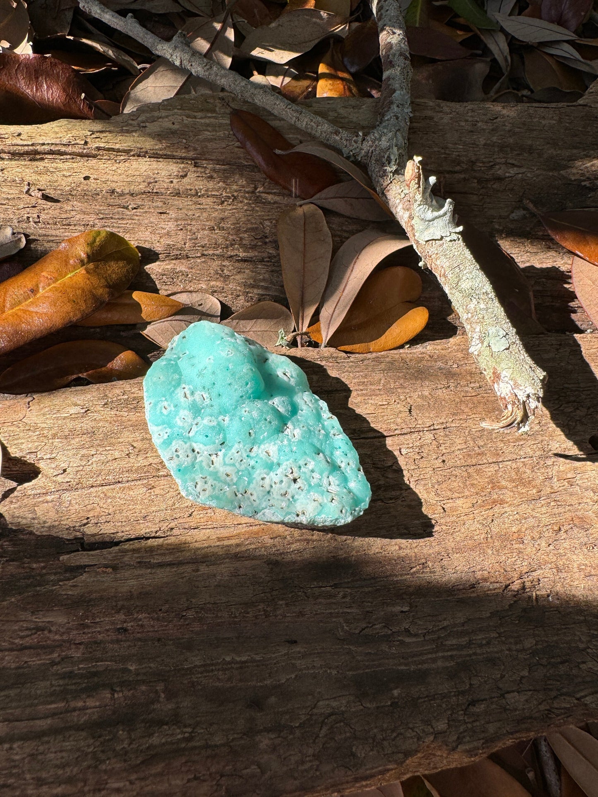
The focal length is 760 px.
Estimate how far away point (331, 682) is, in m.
0.209
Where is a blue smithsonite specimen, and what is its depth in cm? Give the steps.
Pixel: (250, 433)
Opposite edges: (159, 360), (354, 517)
Apparent span = sqrt((354 - 159)^2 + (517 - 360)^2) = 250 px
True span: about 7.4 cm
Depth = focal length * true span / apparent span = 760 * 7.4 / 250 = 22.5 cm
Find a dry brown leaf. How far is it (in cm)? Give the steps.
Pixel: (304, 260)
Opposite edges: (301, 344), (304, 206)
Apparent span = sqrt((304 - 301)^2 + (344 - 206)^2) = 138 px
True span: about 4.9 cm
Depth = focal length * true span / apparent span = 760 * 4.9 / 138 = 27.0 cm
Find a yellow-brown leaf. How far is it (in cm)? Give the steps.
Pixel: (132, 309)
Opposite edges: (77, 321), (181, 302)
Apparent span = sqrt((181 - 77)^2 + (321 - 302)^2) = 106 px
True span: about 3.6 cm
Depth = focal length * true span / apparent span = 760 * 3.6 / 106 = 25.8 cm
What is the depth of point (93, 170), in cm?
27.0
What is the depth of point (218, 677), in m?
0.206
